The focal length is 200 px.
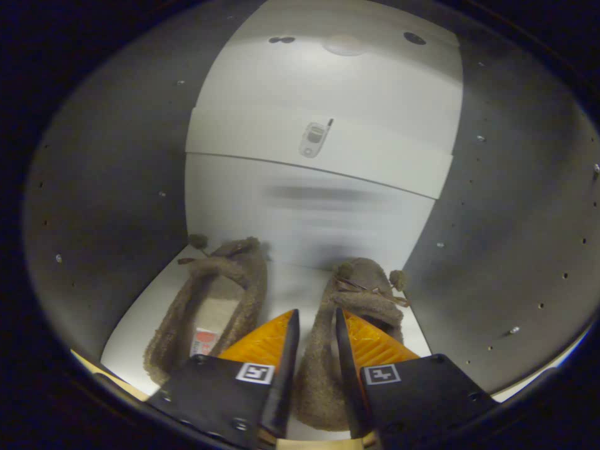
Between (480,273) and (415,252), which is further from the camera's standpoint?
(415,252)

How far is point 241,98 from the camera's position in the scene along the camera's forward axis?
0.187 m

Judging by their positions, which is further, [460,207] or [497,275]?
[460,207]

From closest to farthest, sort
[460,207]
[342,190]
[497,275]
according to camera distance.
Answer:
[497,275] → [460,207] → [342,190]

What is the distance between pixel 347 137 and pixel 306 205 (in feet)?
0.330

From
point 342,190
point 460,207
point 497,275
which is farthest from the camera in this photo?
point 342,190

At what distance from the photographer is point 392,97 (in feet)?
0.555

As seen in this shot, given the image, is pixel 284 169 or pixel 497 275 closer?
pixel 497 275

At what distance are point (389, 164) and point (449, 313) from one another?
19.3 cm

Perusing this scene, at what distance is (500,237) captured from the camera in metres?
0.102

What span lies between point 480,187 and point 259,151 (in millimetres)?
235

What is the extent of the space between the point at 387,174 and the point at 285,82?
17.0 cm

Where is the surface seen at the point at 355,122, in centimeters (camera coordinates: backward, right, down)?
(-18.9, 5.6, -12.8)

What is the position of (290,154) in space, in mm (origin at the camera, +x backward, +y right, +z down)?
(-213, -12, -88)

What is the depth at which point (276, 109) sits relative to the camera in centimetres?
19.1

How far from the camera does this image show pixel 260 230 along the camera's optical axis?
0.259m

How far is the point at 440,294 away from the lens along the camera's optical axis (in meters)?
0.162

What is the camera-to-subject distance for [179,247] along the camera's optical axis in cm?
25.8

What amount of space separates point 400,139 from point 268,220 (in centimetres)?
19.1

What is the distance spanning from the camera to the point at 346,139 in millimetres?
199

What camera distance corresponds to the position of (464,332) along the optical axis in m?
0.108

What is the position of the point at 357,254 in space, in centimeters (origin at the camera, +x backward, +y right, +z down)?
(-25.9, 7.5, 4.5)

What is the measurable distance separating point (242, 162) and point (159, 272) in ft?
0.608
